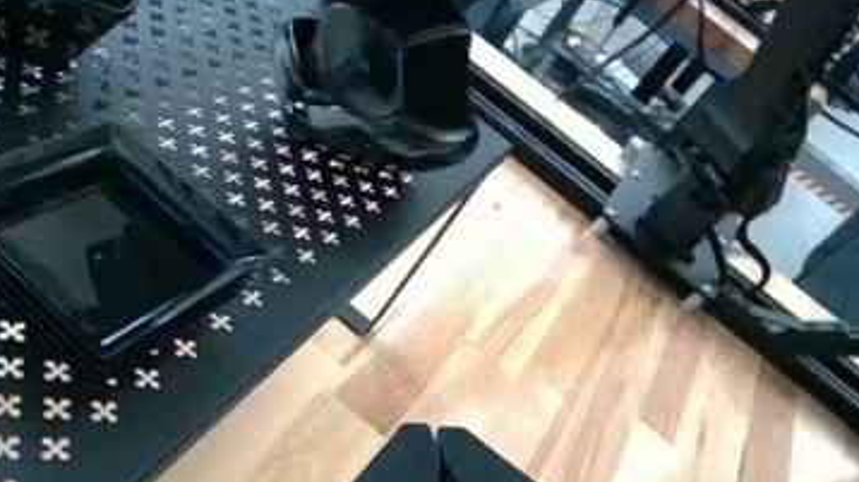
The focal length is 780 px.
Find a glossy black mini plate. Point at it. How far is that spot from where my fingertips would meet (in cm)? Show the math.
Where the fingertips would meet: pixel (447, 469), depth: about 11.0 cm
Glossy black mini plate: pixel (94, 241), depth: about 21.3 cm
Ahead = object depth - fingertip depth = 21.3 - 11.0 = 10.3 cm
Right of the fingertips: about -8.7 cm
Down from the fingertips: about -4.4 cm
Straight-line distance = sqrt(ahead^2 + right^2 + down^2) = sqrt(10.3^2 + (-8.7)^2 + (-4.4)^2) = 14.2 cm
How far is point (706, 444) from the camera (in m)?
0.59
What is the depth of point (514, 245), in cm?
64.3
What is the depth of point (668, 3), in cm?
157.2
